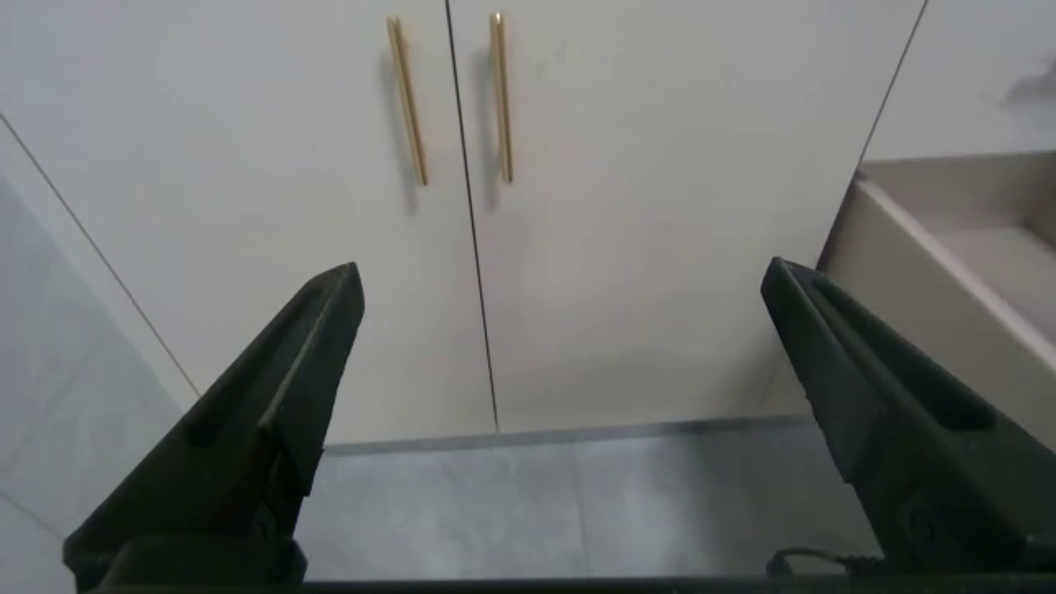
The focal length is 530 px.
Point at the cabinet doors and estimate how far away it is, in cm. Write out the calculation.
Location: (454, 197)
Opposite edges: (88, 229), (464, 202)
Span in pixels = √((464 - 88)² + (229 - 202)²) = 377 px
Real span ≈ 37.0 cm
Distance = focal length · real span / span in pixels = 530 · 37.0 / 377 = 52.0 cm
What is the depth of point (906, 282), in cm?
53.3
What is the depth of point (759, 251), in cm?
60.9
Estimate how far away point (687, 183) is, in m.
0.540
